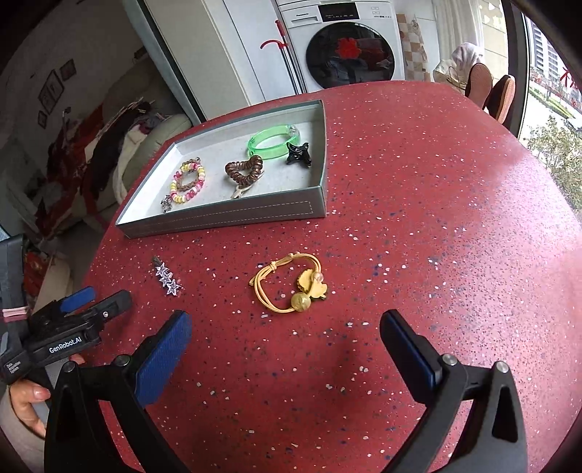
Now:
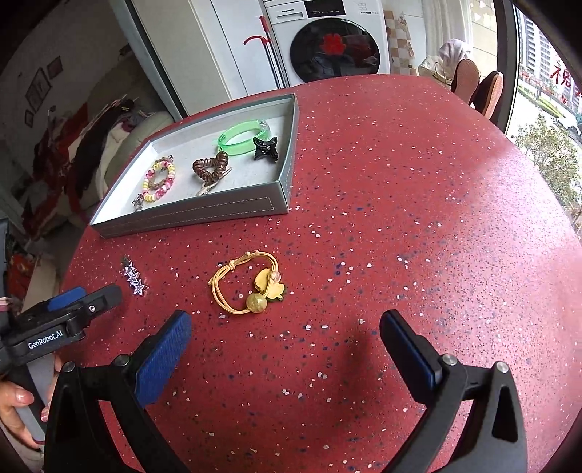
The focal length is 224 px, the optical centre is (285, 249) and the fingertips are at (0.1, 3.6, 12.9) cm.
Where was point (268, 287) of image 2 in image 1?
[311, 287]
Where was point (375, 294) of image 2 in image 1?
[410, 293]
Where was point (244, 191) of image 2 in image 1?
[283, 195]
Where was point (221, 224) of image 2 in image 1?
[258, 226]
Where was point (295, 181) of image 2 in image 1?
[330, 186]
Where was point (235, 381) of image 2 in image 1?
[279, 379]
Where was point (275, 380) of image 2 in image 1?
[319, 375]
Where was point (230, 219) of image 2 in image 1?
[268, 222]
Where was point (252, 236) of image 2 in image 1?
[292, 238]
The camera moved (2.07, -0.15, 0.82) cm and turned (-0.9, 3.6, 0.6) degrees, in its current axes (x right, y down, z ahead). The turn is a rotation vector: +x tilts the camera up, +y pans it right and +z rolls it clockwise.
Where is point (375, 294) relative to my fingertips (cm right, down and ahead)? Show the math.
Match in image 1: (410, 293)
Lens distortion: too large to triangulate
Estimated depth ≈ 13.5 cm
Right of the camera ≈ 5.9 cm
Down from the camera ≈ 3.0 cm
Offset = (right, down, depth) - fingertips = (5.9, 3.0, 13.5) - (0.1, 3.6, 12.9) = (5.8, -0.6, 0.6) cm
Would closing now pinch that exact spot? no
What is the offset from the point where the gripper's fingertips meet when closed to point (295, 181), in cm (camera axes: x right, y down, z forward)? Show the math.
Match in image 1: (330, 186)
Lens distortion: small
Without the rotation = (330, 186) rotated by (0.9, -3.6, -0.6) degrees = (315, 182)
Disparity in x = 315 - 295 = 20 px
Pixels from centre = 315 - 285 = 30 px
Depth = (focal length × move right - pixels from centre × move ahead) / disparity = (224 × 2.07 - 30 × 0.82) / 20 = (463.68 - 24.6) / 20 = 439.08 / 20 = 22.0 cm
Right of the camera ≈ 1.1 cm
Down from the camera ≈ -6.8 cm
Offset = (right, down, depth) - fingertips = (1.1, -6.8, 22.0) - (0.1, 3.6, 12.9) = (1.0, -10.4, 9.1) cm
Would closing now pinch that exact spot? no
